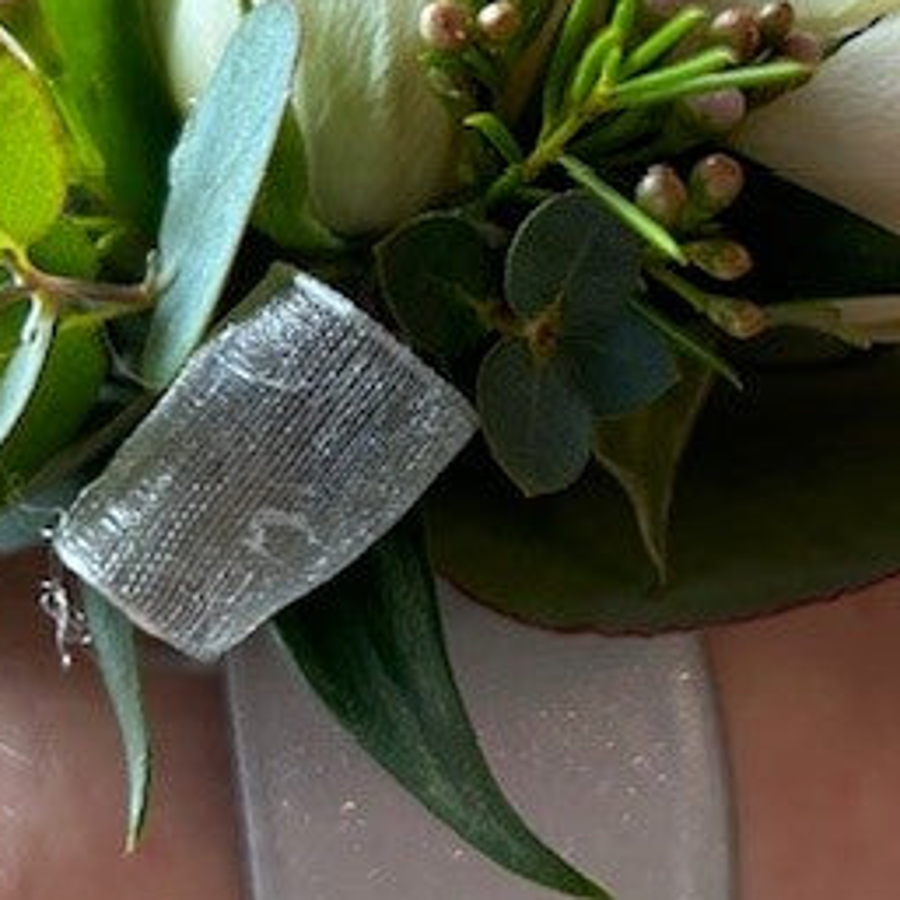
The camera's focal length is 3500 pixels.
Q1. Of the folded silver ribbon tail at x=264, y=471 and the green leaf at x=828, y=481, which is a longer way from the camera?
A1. The green leaf

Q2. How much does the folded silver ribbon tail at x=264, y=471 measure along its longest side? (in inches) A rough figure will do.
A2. 1 inch

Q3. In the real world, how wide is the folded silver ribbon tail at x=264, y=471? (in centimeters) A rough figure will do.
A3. 2 centimeters

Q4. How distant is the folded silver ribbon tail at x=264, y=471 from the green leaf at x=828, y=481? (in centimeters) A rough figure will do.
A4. 6 centimeters

